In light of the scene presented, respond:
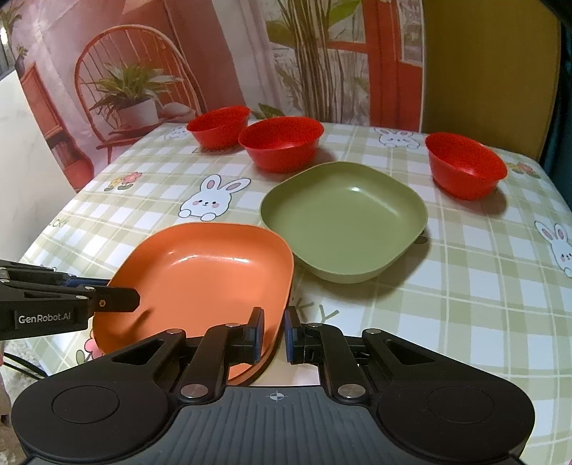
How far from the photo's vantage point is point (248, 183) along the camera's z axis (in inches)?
14.34

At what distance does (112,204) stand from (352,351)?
1.491ft

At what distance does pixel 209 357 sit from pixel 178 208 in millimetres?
315

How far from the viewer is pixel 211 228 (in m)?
0.23

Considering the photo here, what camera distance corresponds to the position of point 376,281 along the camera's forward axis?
0.761ft

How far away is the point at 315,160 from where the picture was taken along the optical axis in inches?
15.12

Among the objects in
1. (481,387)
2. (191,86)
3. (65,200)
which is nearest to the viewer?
(481,387)

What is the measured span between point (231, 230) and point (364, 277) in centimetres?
11.8

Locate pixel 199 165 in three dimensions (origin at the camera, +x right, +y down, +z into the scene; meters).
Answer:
(-0.124, -0.143, 0.425)

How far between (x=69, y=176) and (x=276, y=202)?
3.553 ft

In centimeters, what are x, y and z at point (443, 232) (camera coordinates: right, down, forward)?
(18.8, -2.0, 25.4)

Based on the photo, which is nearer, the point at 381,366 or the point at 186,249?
the point at 381,366

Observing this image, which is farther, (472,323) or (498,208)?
(498,208)

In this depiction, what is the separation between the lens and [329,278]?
22.0 cm

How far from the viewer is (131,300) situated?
0.638ft

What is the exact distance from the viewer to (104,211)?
0.39 m

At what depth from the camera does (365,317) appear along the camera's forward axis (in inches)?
8.34
